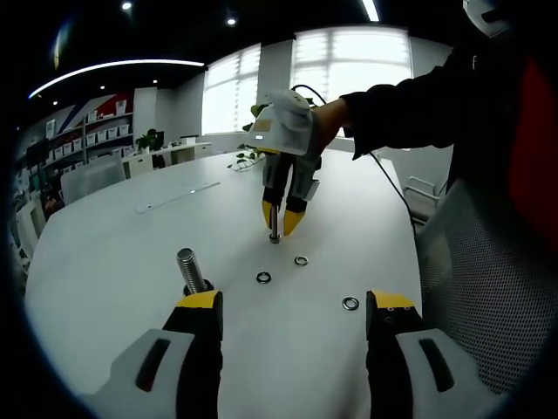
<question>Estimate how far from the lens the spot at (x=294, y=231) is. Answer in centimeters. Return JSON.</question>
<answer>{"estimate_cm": 32.7}</answer>
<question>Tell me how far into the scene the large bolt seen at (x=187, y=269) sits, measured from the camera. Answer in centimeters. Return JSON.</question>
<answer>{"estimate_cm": 14.7}</answer>
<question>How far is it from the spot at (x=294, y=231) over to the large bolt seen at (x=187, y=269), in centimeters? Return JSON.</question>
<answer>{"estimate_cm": 20.9}</answer>
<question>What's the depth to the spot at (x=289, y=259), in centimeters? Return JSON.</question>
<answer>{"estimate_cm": 25.6}</answer>
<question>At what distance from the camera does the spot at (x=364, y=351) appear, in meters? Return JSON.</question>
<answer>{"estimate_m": 0.127}</answer>
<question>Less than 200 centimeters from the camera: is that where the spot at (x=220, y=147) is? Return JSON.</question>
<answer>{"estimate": false}</answer>
